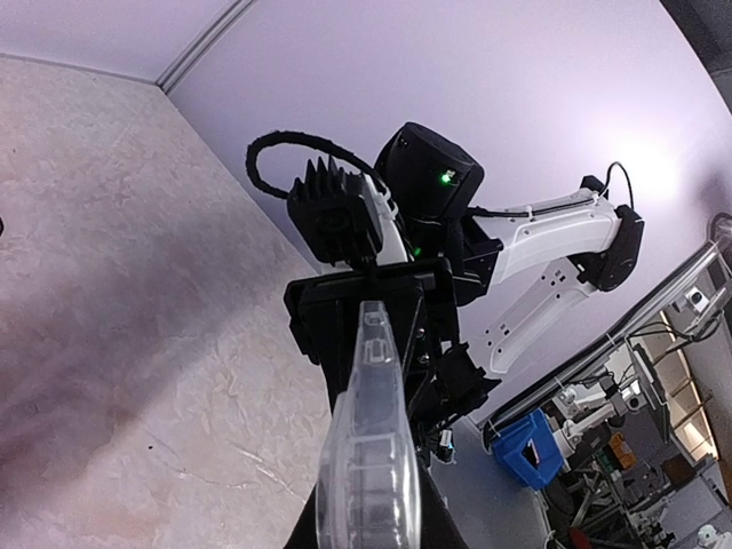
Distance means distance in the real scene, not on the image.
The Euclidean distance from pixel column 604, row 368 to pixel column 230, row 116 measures 950 mm.
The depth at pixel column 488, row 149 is 687 mm.
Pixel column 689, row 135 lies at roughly 613 mm from the camera.
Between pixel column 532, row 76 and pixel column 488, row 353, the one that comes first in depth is pixel column 488, row 353.
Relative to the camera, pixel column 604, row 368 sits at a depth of 771 mm.
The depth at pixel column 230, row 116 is 726 mm.
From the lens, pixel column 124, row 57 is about 550 mm away.
